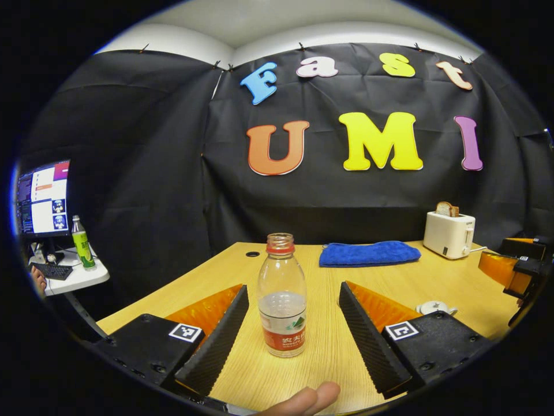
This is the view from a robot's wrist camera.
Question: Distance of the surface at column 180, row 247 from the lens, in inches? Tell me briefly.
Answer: The range from the camera to the surface at column 180, row 247 is 29.2 inches.

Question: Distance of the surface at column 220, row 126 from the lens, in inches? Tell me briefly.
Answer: The range from the camera to the surface at column 220, row 126 is 33.0 inches.

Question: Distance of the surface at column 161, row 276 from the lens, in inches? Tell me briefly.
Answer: The range from the camera to the surface at column 161, row 276 is 26.2 inches.

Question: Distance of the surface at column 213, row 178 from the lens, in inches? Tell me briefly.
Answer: The range from the camera to the surface at column 213, row 178 is 33.6 inches.

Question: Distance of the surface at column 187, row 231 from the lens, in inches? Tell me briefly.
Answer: The range from the camera to the surface at column 187, row 231 is 30.4 inches.

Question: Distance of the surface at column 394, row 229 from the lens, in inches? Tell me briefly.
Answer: The range from the camera to the surface at column 394, row 229 is 23.9 inches.

